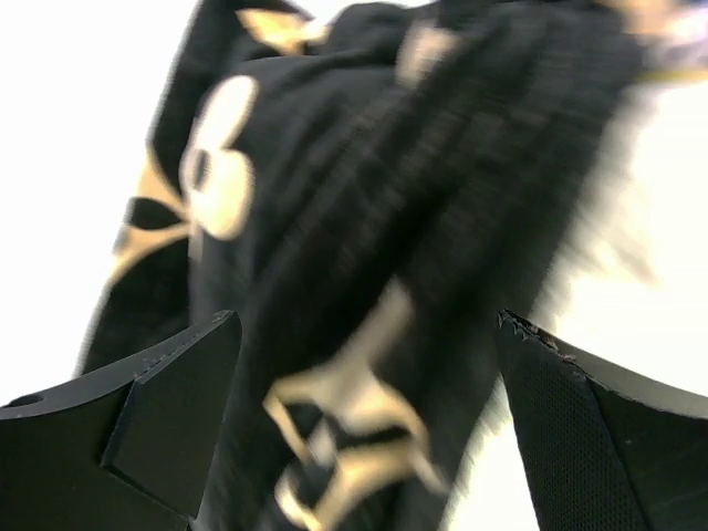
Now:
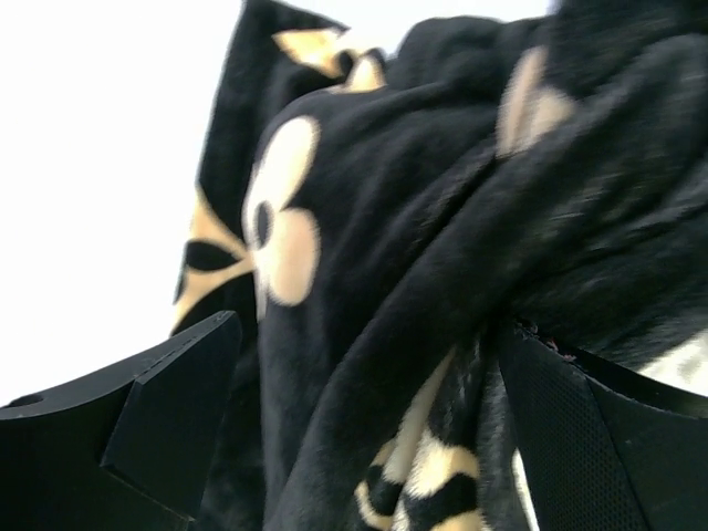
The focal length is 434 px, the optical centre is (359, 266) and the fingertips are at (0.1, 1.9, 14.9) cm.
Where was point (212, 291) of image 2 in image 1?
[156, 250]
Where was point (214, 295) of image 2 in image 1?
[156, 254]
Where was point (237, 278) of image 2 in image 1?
[178, 237]
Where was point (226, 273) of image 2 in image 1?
[168, 233]
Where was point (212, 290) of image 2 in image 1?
[156, 249]
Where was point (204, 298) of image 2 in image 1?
[147, 256]
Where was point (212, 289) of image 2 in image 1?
[155, 248]
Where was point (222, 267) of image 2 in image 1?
[165, 226]
